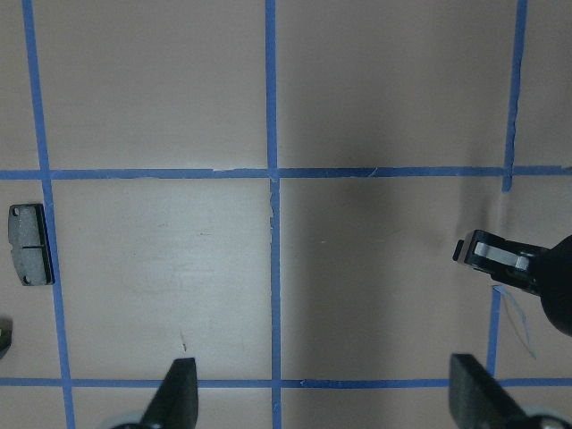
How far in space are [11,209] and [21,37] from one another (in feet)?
0.578

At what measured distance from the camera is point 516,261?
30.8cm

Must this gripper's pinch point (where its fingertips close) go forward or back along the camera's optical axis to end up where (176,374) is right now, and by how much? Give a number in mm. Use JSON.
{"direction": "back", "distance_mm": 28}

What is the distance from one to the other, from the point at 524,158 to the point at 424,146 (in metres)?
0.104

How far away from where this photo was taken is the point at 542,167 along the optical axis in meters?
0.426

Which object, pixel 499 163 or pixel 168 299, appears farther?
pixel 168 299

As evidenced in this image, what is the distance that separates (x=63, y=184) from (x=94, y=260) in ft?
0.285

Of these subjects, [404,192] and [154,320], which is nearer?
[404,192]

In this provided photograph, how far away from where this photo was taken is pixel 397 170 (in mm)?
429

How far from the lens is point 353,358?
1.526ft

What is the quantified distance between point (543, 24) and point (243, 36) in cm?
29.4

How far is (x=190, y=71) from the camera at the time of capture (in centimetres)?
41.5

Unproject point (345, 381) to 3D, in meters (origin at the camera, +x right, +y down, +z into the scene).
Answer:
(0.065, 0.187, 0.470)

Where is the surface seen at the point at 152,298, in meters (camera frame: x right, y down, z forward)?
(-0.150, 0.090, 0.456)

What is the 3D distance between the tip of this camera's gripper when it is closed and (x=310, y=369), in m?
0.329

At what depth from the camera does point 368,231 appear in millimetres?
440

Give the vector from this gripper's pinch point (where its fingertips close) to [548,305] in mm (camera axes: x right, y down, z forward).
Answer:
(158, 1, 110)

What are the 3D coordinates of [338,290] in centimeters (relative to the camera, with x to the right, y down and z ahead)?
(5.4, 8.1, 45.2)

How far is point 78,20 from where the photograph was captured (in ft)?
1.338

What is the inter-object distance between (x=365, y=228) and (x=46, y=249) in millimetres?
342

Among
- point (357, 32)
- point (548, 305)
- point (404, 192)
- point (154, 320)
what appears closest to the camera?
point (548, 305)

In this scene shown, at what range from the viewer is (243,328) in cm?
46.1

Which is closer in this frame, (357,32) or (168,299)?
(357,32)

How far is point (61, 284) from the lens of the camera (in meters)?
0.455

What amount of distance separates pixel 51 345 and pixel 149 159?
0.242 metres

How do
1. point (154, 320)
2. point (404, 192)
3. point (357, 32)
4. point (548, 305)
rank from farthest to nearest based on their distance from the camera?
1. point (154, 320)
2. point (404, 192)
3. point (357, 32)
4. point (548, 305)

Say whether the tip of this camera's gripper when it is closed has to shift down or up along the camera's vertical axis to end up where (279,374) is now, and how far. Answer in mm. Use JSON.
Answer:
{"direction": "down", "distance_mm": 121}
